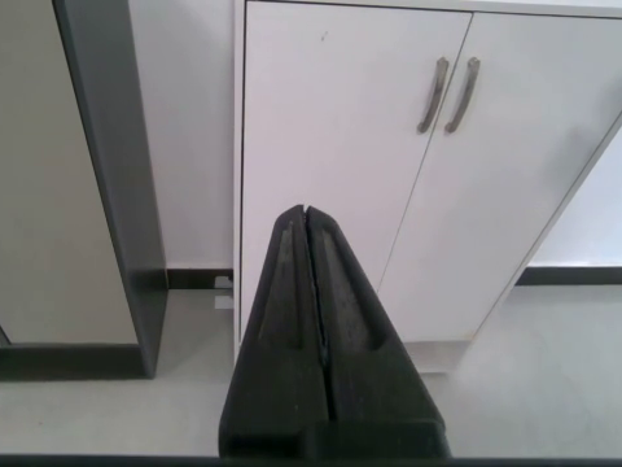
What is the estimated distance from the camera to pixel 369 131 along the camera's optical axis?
0.54 metres

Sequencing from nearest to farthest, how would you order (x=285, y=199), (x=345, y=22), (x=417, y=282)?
(x=345, y=22) → (x=285, y=199) → (x=417, y=282)

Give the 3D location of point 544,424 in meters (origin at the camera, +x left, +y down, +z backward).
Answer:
(-0.485, 0.400, -0.921)

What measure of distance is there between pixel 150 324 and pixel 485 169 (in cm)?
64.8

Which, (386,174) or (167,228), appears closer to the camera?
(386,174)

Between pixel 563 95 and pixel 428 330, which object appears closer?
pixel 563 95

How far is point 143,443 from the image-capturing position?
74.2 cm

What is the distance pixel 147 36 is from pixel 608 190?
1033 mm

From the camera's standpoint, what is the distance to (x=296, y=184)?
1.881 feet

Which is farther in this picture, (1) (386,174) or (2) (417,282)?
(2) (417,282)

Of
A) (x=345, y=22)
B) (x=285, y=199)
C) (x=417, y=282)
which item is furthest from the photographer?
(x=417, y=282)

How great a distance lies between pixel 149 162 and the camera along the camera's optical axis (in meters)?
0.78

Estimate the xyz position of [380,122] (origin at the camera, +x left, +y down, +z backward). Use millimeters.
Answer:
(-84, -137, -534)

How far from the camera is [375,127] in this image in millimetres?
538

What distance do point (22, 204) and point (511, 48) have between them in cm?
62.9

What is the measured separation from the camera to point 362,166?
57.2 centimetres

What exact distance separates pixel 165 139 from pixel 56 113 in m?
0.32

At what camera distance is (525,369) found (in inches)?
39.75

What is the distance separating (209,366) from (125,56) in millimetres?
610

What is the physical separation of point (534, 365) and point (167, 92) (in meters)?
0.99

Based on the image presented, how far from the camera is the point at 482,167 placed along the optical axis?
0.60 meters

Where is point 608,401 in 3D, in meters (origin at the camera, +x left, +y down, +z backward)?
(-0.656, 0.373, -0.992)

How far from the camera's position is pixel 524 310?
1.13m
